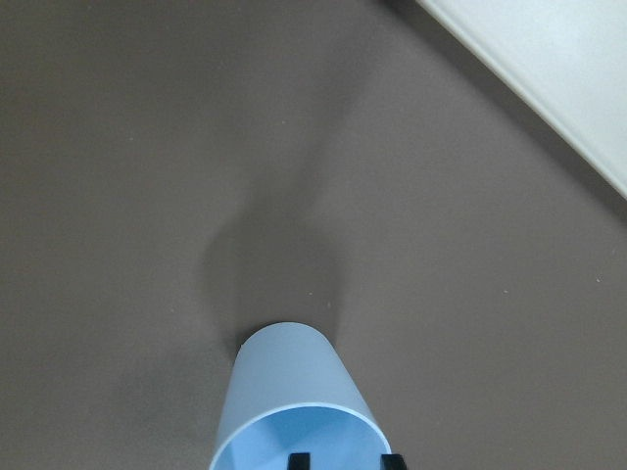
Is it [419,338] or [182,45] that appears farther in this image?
[419,338]

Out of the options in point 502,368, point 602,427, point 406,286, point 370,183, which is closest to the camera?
point 370,183

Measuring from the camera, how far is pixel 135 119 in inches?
8.23

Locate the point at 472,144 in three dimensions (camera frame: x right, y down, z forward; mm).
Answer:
(83, -49, 238)

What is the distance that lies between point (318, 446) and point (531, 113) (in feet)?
0.679

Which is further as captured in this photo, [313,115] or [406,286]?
[406,286]

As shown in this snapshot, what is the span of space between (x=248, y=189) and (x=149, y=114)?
57mm

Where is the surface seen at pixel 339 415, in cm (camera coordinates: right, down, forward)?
(1.3, 9.4, 24.0)

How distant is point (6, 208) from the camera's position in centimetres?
21.3

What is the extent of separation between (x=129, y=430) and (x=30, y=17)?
216mm

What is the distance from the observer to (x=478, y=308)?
272mm

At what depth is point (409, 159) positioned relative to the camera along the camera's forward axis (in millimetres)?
236

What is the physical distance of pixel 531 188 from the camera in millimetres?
252

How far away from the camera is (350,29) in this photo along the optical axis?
21.1 centimetres

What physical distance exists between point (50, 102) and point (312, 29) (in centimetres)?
12.1

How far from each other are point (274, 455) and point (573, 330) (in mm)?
200

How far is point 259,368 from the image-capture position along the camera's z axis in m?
0.208

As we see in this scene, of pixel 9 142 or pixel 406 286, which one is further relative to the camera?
pixel 406 286

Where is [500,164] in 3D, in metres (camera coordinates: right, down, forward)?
(0.100, -0.039, 0.244)

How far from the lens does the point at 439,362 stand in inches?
11.05

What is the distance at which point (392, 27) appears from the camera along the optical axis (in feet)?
0.700

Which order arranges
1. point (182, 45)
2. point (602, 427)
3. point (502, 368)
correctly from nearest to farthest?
point (182, 45) < point (502, 368) < point (602, 427)

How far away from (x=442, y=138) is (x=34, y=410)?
0.263 m
